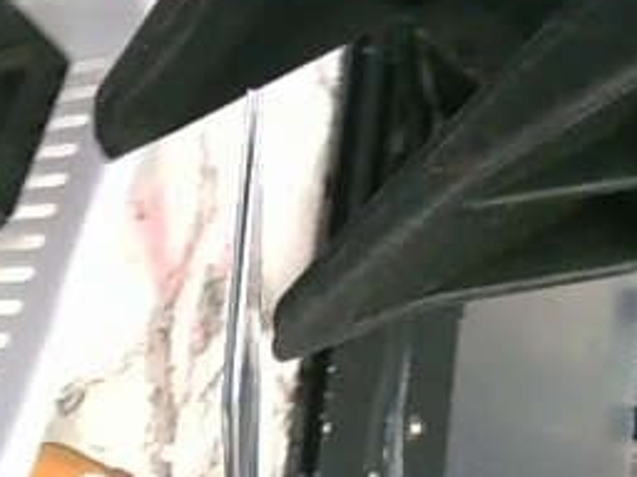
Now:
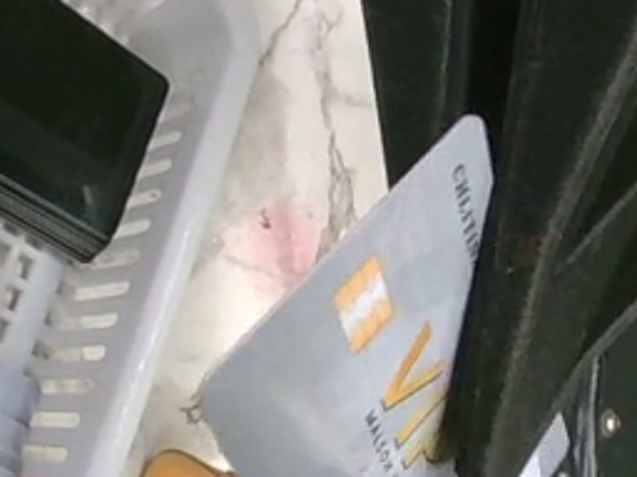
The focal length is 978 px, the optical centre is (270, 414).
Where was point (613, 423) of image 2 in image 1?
[417, 427]
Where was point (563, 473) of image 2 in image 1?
[373, 473]
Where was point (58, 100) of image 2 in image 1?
out of view
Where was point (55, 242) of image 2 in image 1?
out of view
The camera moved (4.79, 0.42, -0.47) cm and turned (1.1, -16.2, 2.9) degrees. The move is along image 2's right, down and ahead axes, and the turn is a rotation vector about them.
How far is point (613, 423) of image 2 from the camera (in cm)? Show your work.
Same point in image 1: (417, 427)
Lens distortion: small
With the camera's turn undone = (417, 427) rotated by (-1.1, 16.2, -2.9) degrees = (722, 432)
Disparity in x = 722 - 613 = 109 px
Pixels from centre = 722 - 270 = 452 px
Depth = (focal length * move right - pixels from centre * move ahead) / disparity = (978 * 4.79 - 452 * (-0.47)) / 109 = (4684.62 - (-212.44)) / 109 = 4897.06 / 109 = 44.9 cm
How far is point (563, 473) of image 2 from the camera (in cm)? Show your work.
Same point in image 1: (373, 473)
Lens distortion: small
With the camera's turn undone = (373, 473) rotated by (-1.1, 16.2, -2.9) degrees = (673, 484)
Disparity in x = 673 - 563 = 110 px
Pixels from centre = 673 - 270 = 403 px
Depth = (focal length * move right - pixels from centre * move ahead) / disparity = (978 * 4.79 - 403 * (-0.47)) / 110 = (4684.62 - (-189.41)) / 110 = 4874.03 / 110 = 44.3 cm
